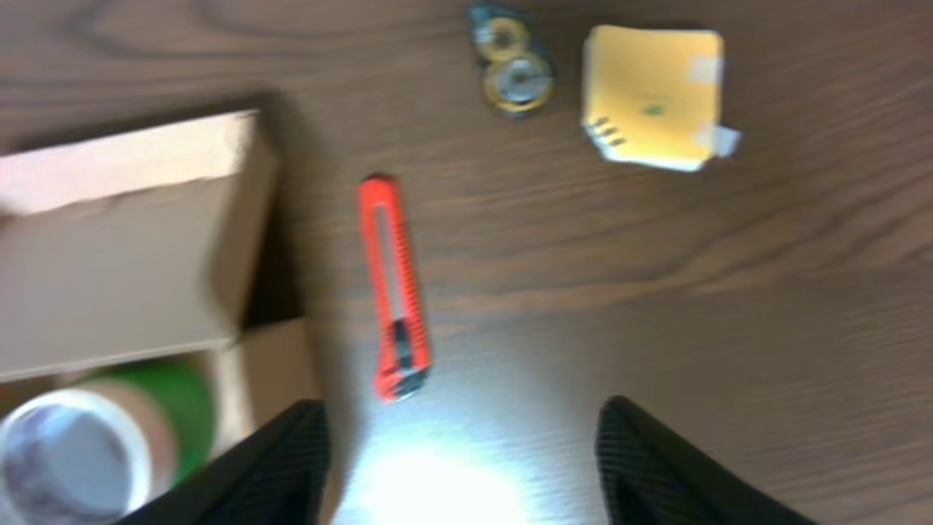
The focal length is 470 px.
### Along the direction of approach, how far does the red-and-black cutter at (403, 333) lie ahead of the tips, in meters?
0.192 meters.

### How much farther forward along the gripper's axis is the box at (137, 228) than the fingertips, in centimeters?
20.2 centimeters.

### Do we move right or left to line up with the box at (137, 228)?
Left.

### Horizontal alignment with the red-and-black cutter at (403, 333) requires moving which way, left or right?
Left.

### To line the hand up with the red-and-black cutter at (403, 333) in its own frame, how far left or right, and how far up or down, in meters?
0.040 meters to the left / 0.102 meters down.

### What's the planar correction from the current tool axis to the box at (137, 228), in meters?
0.204 meters to the left / 0.032 meters down.

